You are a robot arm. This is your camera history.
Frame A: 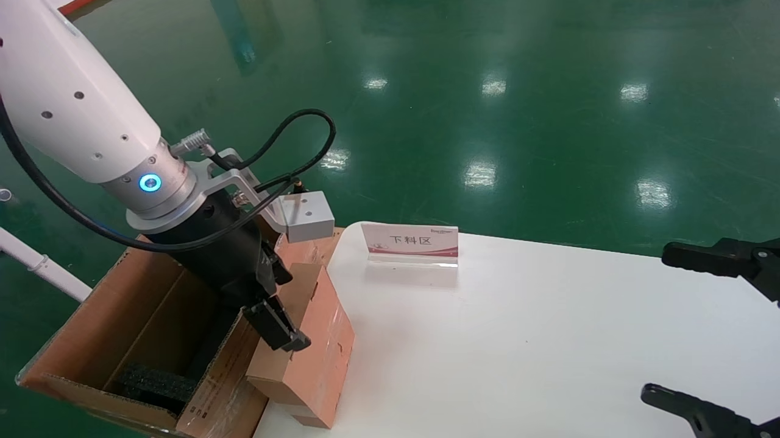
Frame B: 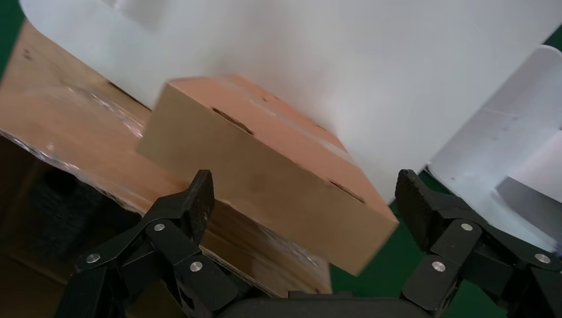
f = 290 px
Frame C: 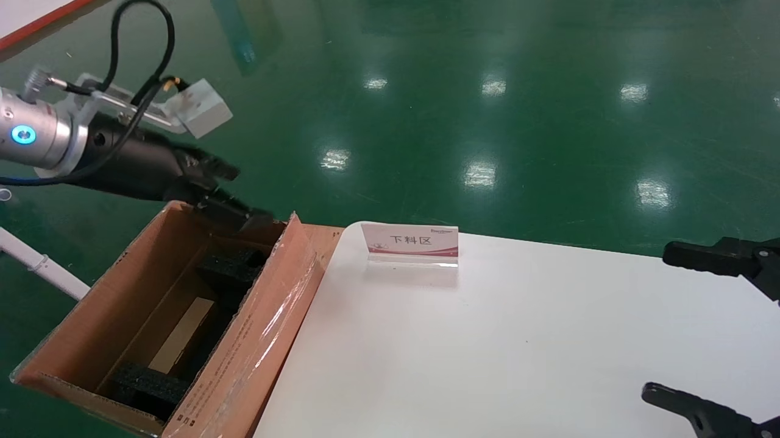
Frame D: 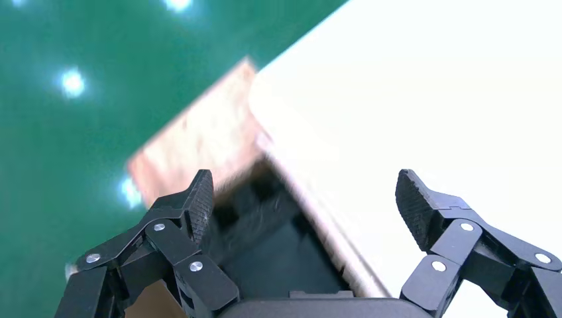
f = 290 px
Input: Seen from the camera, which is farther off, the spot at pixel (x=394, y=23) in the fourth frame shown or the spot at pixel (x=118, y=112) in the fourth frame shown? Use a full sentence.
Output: Between the spot at pixel (x=394, y=23) in the fourth frame shown and the spot at pixel (x=118, y=112) in the fourth frame shown, the one lying at greater depth is the spot at pixel (x=118, y=112) in the fourth frame shown.
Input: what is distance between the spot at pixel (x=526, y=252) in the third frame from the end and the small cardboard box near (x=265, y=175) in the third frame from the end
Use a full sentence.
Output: The distance separating the spot at pixel (x=526, y=252) in the third frame from the end and the small cardboard box near (x=265, y=175) in the third frame from the end is roughly 0.125 metres.
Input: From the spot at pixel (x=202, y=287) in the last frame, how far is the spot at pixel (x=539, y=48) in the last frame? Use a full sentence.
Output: In the real scene, the spot at pixel (x=202, y=287) in the last frame and the spot at pixel (x=539, y=48) in the last frame are separated by 0.487 metres, point to point.
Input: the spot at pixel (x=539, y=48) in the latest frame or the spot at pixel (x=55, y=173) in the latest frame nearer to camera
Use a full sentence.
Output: Between the spot at pixel (x=539, y=48) in the latest frame and the spot at pixel (x=55, y=173) in the latest frame, the one closer to the camera is the spot at pixel (x=539, y=48) in the latest frame.
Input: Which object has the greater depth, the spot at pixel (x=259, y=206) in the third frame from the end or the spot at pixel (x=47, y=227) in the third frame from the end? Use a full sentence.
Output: Out of the spot at pixel (x=259, y=206) in the third frame from the end and the spot at pixel (x=47, y=227) in the third frame from the end, the one further from the camera is the spot at pixel (x=47, y=227) in the third frame from the end.
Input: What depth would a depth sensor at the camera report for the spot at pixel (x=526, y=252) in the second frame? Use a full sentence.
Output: The picture puts the spot at pixel (x=526, y=252) in the second frame at a depth of 0.095 metres.
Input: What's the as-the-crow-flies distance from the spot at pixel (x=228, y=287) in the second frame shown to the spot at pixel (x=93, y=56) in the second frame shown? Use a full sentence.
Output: The spot at pixel (x=228, y=287) in the second frame shown and the spot at pixel (x=93, y=56) in the second frame shown sit about 0.346 metres from each other.
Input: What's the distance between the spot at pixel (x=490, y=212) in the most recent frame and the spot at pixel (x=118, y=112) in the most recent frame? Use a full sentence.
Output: The real-world distance between the spot at pixel (x=490, y=212) in the most recent frame and the spot at pixel (x=118, y=112) in the most recent frame is approximately 0.565 metres.
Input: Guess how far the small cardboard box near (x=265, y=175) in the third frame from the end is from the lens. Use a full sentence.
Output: Seen from the camera, the small cardboard box near (x=265, y=175) in the third frame from the end lies at a depth of 0.178 metres.
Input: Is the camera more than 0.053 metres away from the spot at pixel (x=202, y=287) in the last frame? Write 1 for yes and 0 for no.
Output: 1
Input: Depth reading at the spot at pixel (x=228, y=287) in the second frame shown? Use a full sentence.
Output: The spot at pixel (x=228, y=287) in the second frame shown is at a depth of 0.078 metres.
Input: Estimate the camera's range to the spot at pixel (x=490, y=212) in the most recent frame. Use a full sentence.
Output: The distance from the camera to the spot at pixel (x=490, y=212) in the most recent frame is 0.389 metres.
